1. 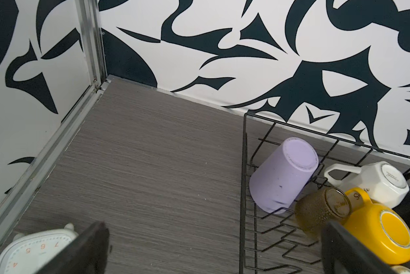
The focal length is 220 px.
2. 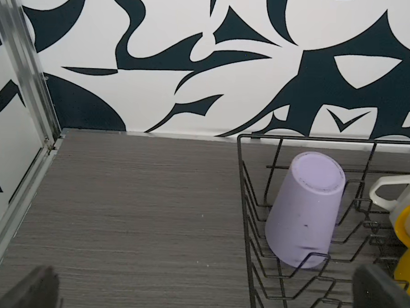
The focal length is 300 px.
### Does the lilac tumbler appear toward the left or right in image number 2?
right

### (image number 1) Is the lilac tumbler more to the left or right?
right

